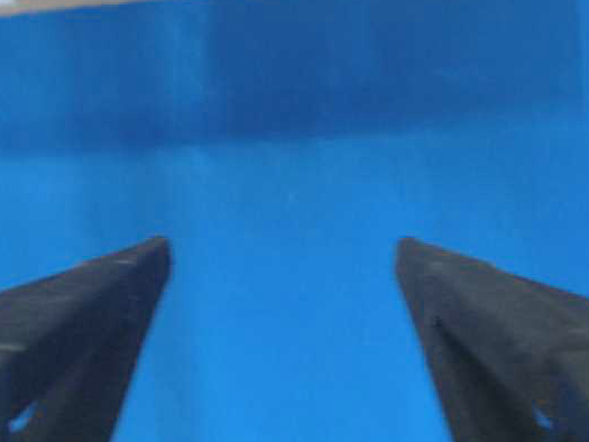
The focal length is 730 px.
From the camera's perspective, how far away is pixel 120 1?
0.248 metres

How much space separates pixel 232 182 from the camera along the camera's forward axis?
259 mm

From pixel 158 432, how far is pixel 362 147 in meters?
0.129

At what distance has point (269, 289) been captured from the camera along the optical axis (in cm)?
26.4

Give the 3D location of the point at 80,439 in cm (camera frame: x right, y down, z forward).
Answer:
(-3.5, 3.6, 11.9)

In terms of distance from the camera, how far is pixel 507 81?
257 millimetres

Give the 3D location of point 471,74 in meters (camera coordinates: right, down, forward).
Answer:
(0.062, -0.051, 0.256)

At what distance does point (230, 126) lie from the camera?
256mm

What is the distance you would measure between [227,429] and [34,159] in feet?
0.394

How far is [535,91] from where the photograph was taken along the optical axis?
0.258m

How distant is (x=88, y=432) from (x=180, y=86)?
0.156 meters

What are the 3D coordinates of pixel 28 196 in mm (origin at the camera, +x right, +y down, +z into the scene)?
(-94, -9, 256)

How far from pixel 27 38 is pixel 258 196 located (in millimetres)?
97

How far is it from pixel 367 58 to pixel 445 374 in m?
0.149

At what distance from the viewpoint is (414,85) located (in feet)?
0.839

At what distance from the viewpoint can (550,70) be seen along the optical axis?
257 millimetres

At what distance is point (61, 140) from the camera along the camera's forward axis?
0.835 feet

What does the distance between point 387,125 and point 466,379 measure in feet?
0.478
